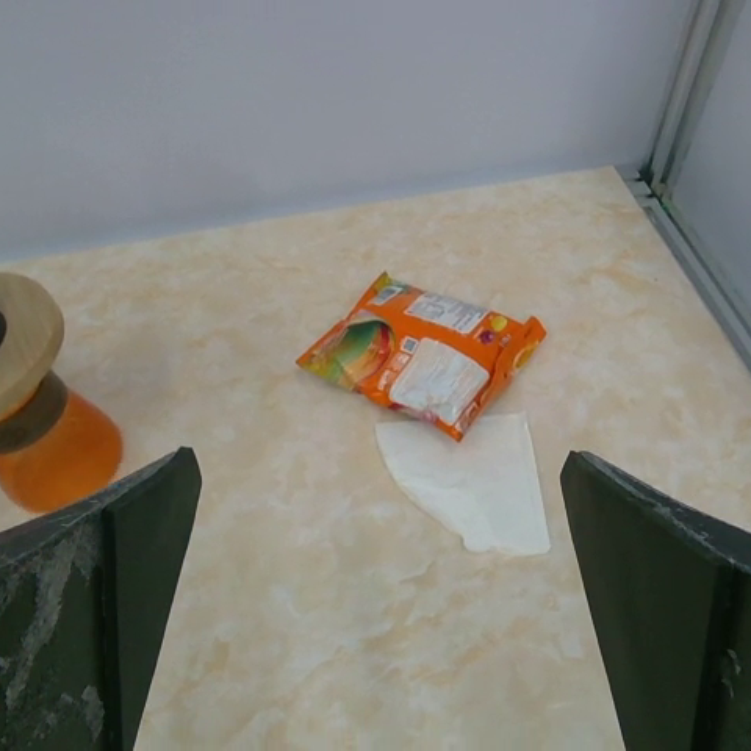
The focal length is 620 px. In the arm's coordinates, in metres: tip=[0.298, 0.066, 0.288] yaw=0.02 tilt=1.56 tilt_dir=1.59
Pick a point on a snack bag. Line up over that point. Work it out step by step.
Snack bag: pixel (432, 355)
Spot straight below the gripper: (425, 705)
Gap right in the picture ~ 0.017 m
Gap up in the picture ~ 0.235 m
Picture right, in the arm's axes = (cos(yaw), sin(yaw)) = (cos(0.02), sin(0.02)) = (1.000, 0.020)
Picture up, in the arm's axes = (-sin(yaw), cos(yaw)) = (-0.020, 1.000)
Move = gap right * picture right + gap up * picture up = 0.017 * (1.000, 0.020) + 0.235 * (-0.020, 1.000) = (0.012, 0.235) m
Target = tip + move = (0.298, 0.066) + (0.012, 0.235) = (0.310, 0.301) m
Length of the move = sqrt(0.012**2 + 0.235**2) = 0.235 m
Lined up before moving (within 0.02 m)? 0.235 >= 0.02, so no
